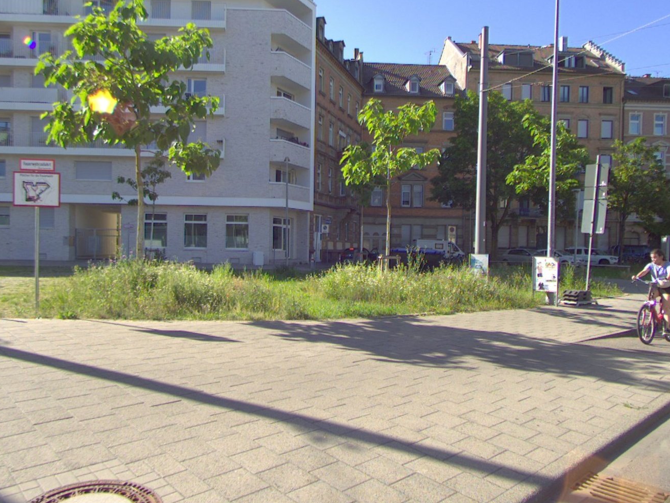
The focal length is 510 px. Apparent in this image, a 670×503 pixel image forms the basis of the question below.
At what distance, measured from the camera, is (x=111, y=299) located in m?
8.92

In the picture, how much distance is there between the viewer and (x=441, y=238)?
154 feet

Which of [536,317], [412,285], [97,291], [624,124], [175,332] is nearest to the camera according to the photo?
[175,332]

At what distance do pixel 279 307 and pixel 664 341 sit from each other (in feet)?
22.7

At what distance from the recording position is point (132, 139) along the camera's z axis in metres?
9.37

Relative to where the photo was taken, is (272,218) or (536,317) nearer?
(536,317)

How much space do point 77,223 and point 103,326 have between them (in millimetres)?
30814

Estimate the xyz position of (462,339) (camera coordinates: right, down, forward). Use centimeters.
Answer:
(193, 129, 795)

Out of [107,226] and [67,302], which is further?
[107,226]

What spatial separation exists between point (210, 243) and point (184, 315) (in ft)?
85.0

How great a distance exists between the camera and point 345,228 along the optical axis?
4544 cm

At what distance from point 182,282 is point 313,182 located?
91.8 ft

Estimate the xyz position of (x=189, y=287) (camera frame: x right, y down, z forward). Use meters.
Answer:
(-2.85, 0.67, 9.74)

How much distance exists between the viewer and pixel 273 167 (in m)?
35.2

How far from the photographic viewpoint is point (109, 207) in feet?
118

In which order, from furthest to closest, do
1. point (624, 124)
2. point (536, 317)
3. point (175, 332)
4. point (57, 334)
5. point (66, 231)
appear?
point (624, 124) > point (66, 231) > point (536, 317) > point (175, 332) > point (57, 334)

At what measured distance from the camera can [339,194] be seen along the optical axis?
43121mm

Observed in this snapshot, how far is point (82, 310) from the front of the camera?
869 centimetres

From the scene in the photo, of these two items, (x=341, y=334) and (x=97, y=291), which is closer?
(x=341, y=334)

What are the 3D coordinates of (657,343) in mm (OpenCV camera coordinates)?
(5341, 1472, 8961)

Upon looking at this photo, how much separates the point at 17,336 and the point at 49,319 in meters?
1.51

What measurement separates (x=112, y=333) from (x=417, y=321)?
5.34m

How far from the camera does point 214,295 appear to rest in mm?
10104
